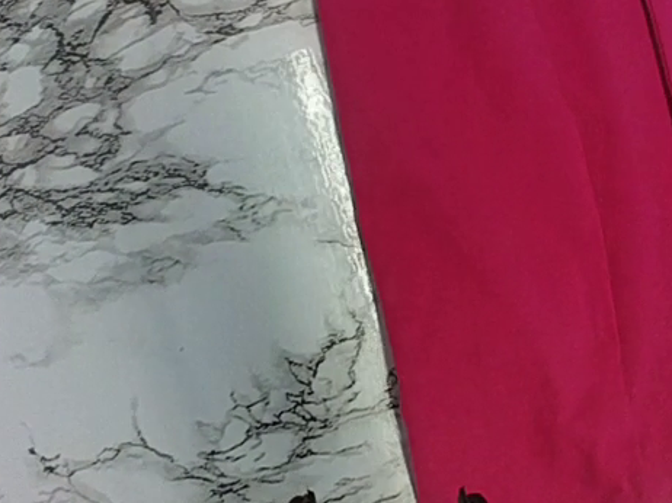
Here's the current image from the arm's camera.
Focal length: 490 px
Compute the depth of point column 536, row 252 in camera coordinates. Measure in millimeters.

174 mm

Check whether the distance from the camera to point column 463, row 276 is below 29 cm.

yes

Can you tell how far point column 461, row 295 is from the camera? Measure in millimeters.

172 mm

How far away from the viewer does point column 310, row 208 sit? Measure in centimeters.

17 cm

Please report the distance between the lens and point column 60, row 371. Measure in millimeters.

167 mm

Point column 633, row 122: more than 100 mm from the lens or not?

yes

